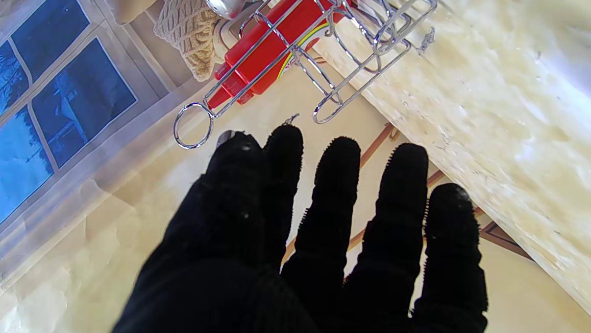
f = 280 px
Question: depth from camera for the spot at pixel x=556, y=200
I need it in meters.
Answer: Close to 0.210 meters.

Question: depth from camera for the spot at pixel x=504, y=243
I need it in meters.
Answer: Close to 0.369 meters.

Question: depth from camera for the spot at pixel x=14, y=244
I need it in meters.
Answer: Close to 0.526 meters.

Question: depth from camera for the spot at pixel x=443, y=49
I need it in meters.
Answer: Close to 0.191 meters.

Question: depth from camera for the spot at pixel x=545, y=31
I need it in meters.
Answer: Close to 0.123 meters.

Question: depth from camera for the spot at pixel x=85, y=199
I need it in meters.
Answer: Close to 0.511 meters.

